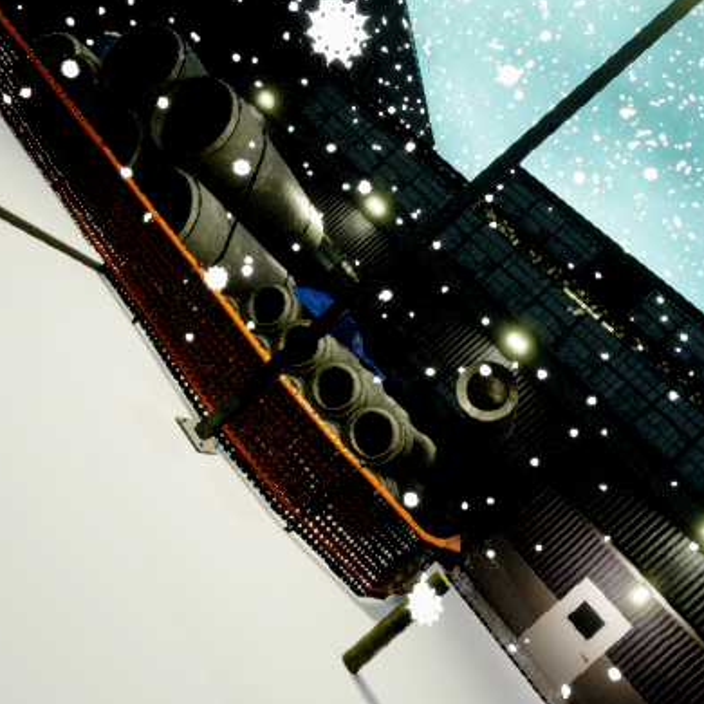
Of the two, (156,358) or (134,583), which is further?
(156,358)

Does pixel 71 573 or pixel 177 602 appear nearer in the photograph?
pixel 71 573

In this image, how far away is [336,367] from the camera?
10643mm

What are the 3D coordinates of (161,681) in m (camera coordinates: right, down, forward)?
(-1.23, 2.10, 3.88)

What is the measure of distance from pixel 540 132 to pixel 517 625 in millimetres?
13624

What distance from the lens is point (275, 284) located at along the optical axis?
37.6 feet

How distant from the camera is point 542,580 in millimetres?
16039

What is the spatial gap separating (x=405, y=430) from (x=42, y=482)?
6916 mm

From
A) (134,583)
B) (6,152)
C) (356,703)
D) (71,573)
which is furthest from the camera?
(6,152)

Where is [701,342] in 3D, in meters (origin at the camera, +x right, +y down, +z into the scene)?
(10.47, -0.36, 17.47)

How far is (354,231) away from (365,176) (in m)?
1.94

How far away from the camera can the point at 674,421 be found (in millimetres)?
14452

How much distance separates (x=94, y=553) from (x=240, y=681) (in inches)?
57.3

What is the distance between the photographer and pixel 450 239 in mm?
16949

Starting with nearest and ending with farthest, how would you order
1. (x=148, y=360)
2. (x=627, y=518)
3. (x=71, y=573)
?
(x=71, y=573)
(x=148, y=360)
(x=627, y=518)

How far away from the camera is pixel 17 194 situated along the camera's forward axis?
7.55 m

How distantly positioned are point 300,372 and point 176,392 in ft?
11.5

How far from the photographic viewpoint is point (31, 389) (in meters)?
5.02

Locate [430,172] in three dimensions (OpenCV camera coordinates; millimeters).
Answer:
(2442, -5624, 17583)

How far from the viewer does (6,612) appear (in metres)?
3.24

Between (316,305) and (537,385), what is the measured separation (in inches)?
268

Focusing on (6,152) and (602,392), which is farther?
(602,392)

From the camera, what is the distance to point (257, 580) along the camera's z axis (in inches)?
227
